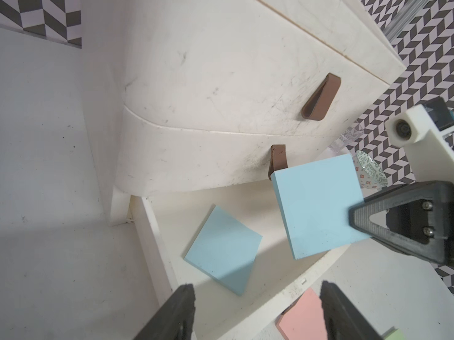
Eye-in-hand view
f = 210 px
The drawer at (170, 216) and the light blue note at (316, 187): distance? 17.6 cm
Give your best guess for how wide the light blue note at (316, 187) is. 7.9 cm
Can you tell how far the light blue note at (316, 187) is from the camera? 20.2 cm
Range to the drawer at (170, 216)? 25.7 cm
